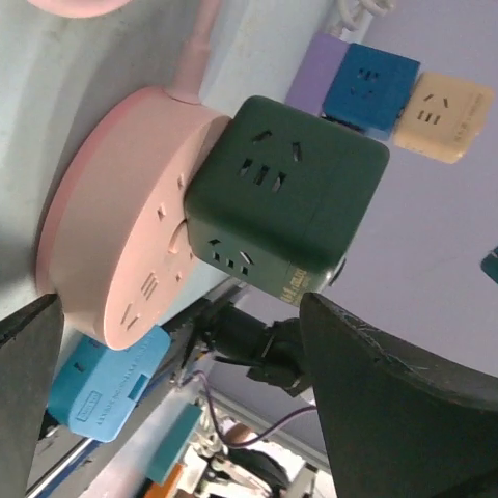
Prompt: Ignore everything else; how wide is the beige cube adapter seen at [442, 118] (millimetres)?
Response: Maybe 60 millimetres.

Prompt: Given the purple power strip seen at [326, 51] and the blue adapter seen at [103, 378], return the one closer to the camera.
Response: Closer: the blue adapter

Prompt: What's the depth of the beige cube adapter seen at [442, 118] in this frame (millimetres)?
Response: 357 millimetres from the camera.

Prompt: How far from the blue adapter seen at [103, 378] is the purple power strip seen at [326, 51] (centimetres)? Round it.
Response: ~32 centimetres

